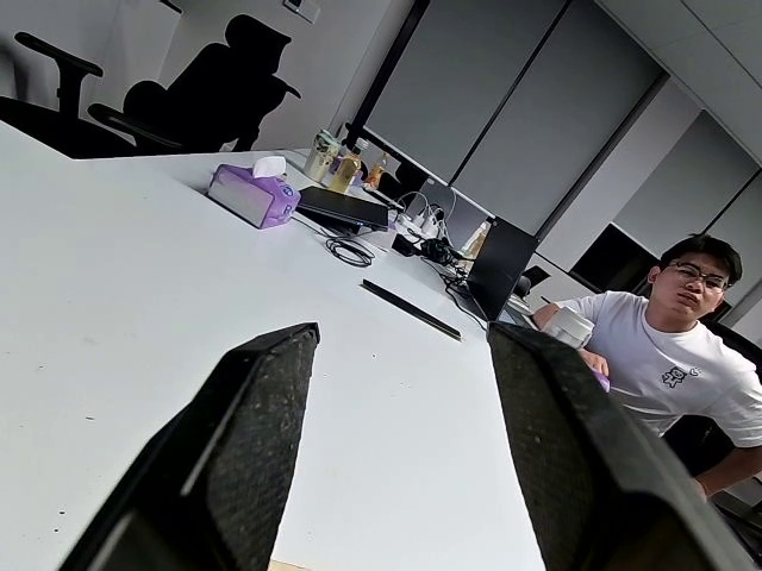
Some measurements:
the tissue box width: 9.2 centimeters
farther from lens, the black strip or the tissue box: the black strip
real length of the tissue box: 13.1 centimeters
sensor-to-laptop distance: 94.2 centimeters
